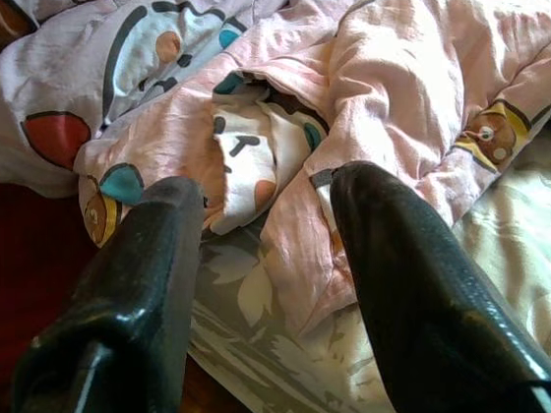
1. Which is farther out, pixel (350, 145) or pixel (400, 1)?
Pixel (400, 1).
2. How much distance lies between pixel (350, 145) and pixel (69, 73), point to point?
27.1 cm.
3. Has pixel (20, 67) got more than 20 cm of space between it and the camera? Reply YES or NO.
YES.
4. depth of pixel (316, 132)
32.3 cm.
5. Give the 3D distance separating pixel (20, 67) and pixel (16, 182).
11.8 cm.
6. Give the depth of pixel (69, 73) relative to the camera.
35.9 cm.
